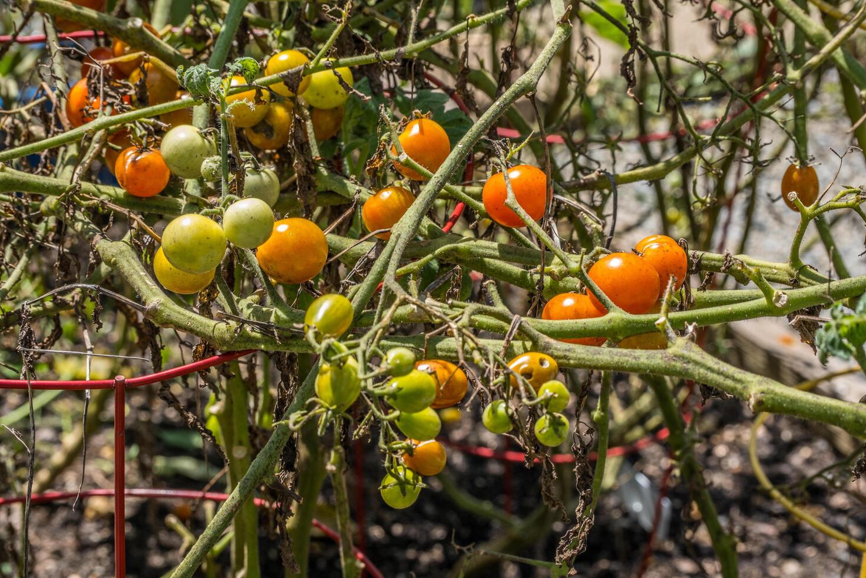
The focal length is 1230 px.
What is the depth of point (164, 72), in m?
0.63
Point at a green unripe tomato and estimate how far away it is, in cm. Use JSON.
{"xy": [194, 243], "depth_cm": 46.2}
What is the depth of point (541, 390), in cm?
44.0
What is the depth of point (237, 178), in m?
0.50
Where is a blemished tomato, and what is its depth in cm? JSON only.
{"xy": [626, 282], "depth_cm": 48.4}
